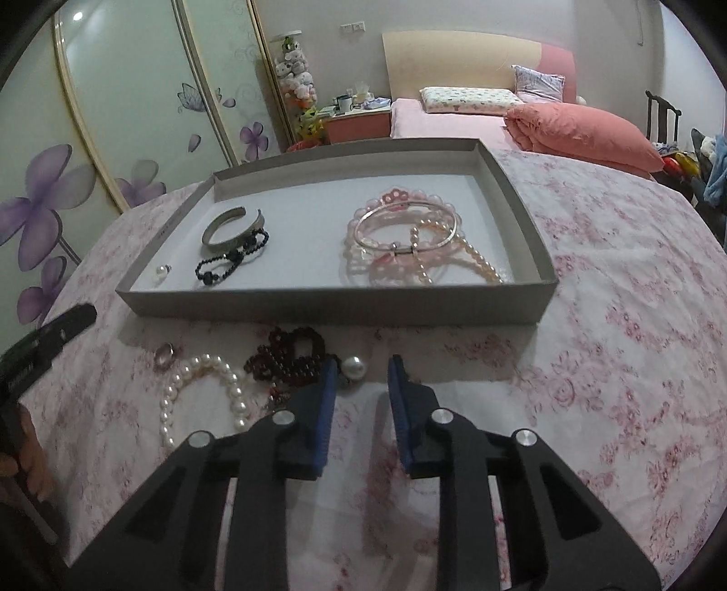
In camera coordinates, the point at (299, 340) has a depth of 15 centimeters.
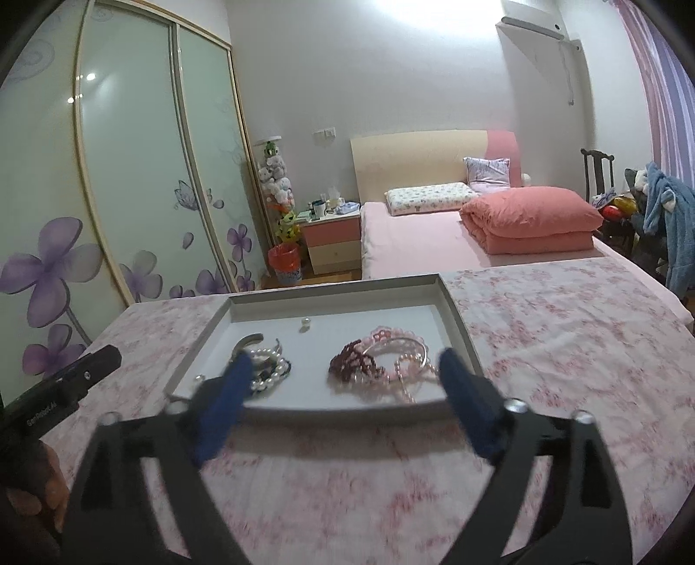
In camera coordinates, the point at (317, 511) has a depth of 14 centimeters.
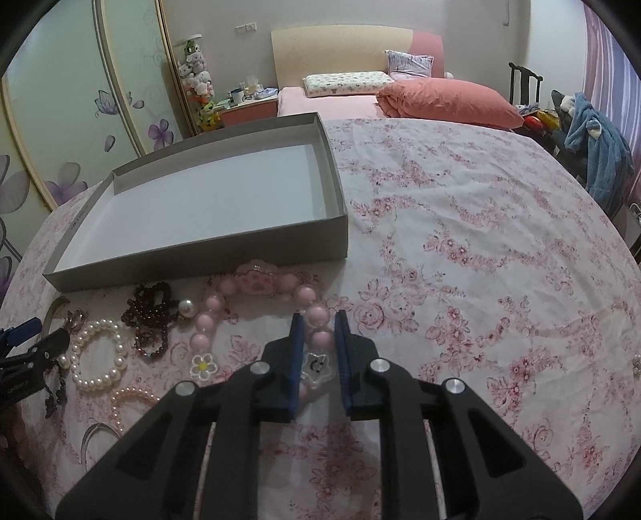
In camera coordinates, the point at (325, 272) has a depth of 15 centimeters.
